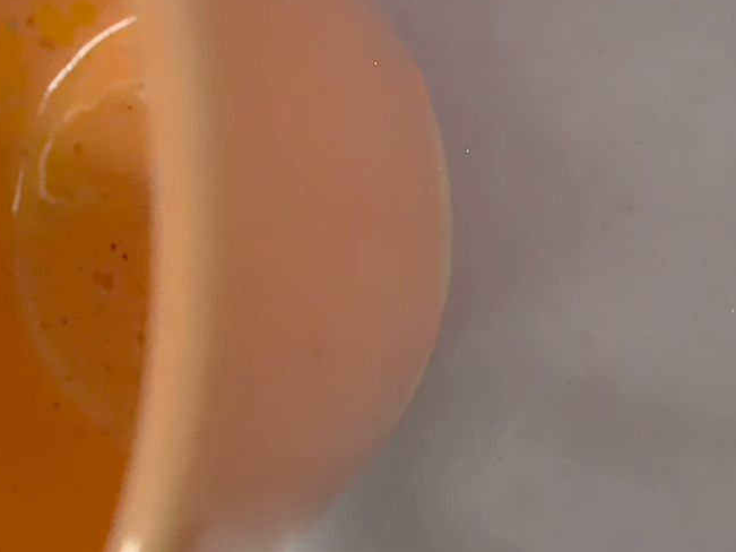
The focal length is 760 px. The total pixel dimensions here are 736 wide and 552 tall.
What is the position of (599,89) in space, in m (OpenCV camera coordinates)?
(0.036, -0.027, 0.120)

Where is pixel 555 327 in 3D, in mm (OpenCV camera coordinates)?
(31, 8, 123)

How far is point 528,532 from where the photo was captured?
0.125 metres

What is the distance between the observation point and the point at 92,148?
0.137 metres

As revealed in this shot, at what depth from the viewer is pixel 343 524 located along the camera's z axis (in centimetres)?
13.4

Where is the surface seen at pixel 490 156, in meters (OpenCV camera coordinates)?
(0.020, -0.018, 0.124)

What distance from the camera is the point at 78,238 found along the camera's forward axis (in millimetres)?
138

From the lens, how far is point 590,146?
4.74 inches

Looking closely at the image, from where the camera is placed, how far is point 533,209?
0.123m

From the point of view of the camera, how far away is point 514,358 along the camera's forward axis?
0.125 meters

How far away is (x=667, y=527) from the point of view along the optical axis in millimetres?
119

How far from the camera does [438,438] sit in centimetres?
12.9
